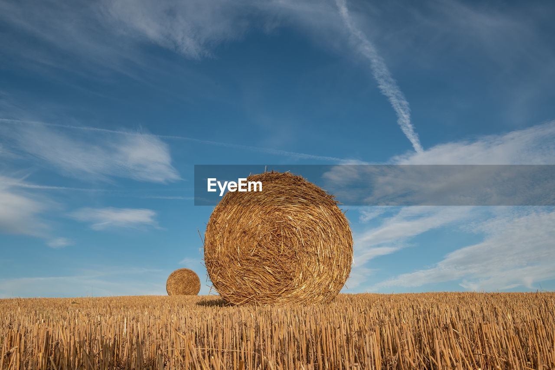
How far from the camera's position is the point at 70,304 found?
7.49 m

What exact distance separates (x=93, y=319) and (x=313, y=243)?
364 centimetres

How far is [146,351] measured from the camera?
2420 millimetres

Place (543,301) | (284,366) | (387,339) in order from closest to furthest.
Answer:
(284,366) → (387,339) → (543,301)

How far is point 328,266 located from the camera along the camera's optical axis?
21.4ft

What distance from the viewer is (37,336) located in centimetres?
264

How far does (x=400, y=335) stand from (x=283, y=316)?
120cm

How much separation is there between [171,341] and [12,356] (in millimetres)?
974

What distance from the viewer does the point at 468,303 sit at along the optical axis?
5672 mm

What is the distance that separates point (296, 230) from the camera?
6383 mm

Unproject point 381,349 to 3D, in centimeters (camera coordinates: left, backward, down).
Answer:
(-70, -248, 111)

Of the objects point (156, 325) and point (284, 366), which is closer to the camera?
point (284, 366)

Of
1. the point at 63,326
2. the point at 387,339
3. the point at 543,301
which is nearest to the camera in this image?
the point at 387,339

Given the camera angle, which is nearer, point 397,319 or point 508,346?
point 508,346

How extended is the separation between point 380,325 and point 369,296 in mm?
6406

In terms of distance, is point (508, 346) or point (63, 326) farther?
point (63, 326)

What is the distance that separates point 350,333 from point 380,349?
0.74ft

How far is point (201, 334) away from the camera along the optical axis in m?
2.79

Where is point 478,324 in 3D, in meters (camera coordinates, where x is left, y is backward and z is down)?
(-1.54, -2.82, 1.06)

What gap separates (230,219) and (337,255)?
2020mm

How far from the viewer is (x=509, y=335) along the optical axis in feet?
8.30

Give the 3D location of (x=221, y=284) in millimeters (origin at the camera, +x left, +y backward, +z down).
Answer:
(959, -6363, 1717)

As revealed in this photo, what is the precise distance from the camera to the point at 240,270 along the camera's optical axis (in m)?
6.31
